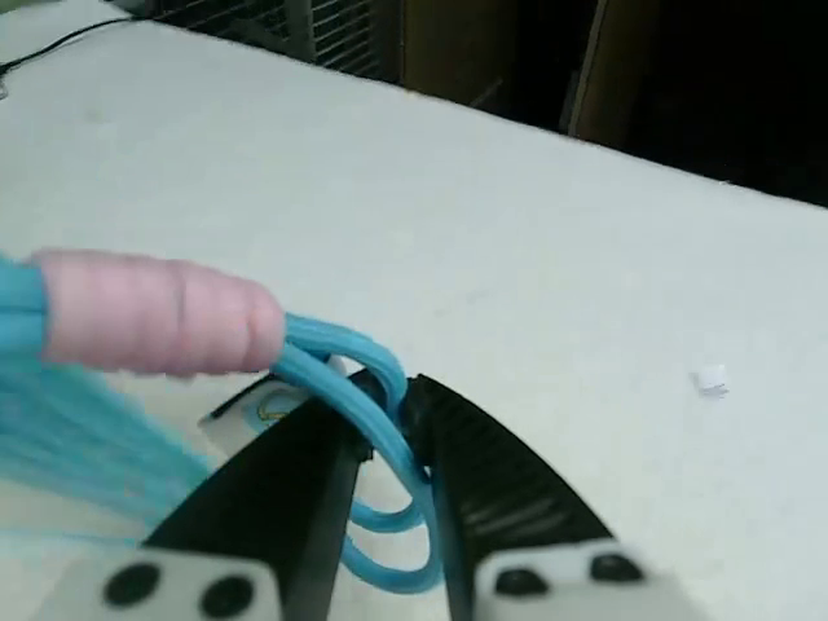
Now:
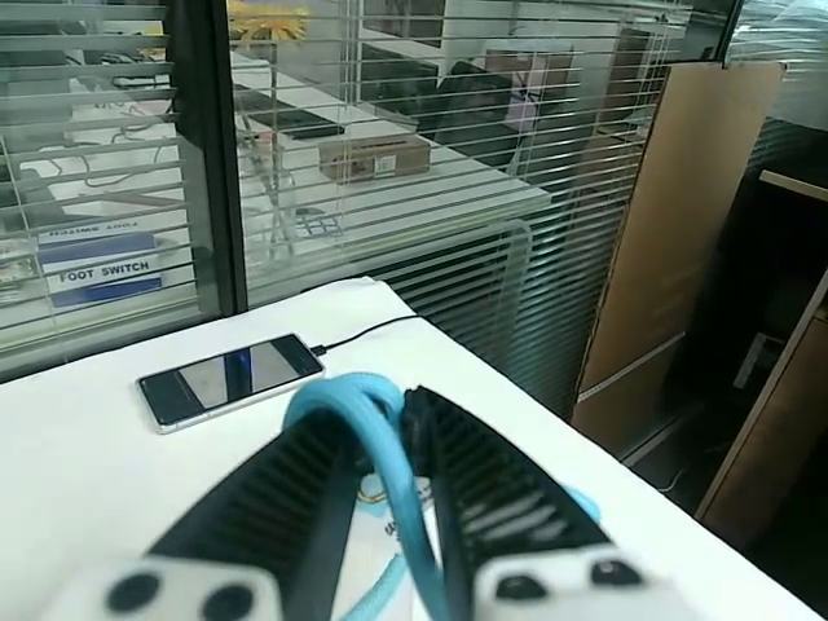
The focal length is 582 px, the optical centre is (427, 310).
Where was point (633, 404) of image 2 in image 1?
hidden
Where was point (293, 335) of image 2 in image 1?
out of view
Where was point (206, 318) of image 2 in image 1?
out of view
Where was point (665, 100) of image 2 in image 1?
out of view
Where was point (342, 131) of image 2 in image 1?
out of view
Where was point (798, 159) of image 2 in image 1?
out of view
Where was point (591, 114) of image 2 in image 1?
out of view
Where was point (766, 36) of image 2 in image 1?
out of view
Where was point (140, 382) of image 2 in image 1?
out of view
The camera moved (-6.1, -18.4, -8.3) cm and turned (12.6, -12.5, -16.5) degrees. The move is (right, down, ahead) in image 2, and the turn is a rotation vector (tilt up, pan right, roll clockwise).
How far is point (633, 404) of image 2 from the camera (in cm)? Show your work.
Match in image 1: hidden, so can't triangulate
Depth ≈ 147.8 cm
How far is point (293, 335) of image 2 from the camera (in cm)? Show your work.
Match in image 1: out of view, so can't triangulate
Depth ≈ 62.5 cm
